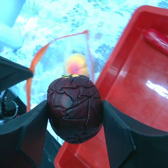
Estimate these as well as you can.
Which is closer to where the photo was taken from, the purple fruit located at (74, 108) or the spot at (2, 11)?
purple fruit located at (74, 108)

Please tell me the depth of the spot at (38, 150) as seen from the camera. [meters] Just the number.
0.104

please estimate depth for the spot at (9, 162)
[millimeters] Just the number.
65

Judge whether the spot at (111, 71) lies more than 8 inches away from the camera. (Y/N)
Y.

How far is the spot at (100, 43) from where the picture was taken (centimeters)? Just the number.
41.5

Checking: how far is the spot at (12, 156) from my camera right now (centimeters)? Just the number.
6.5

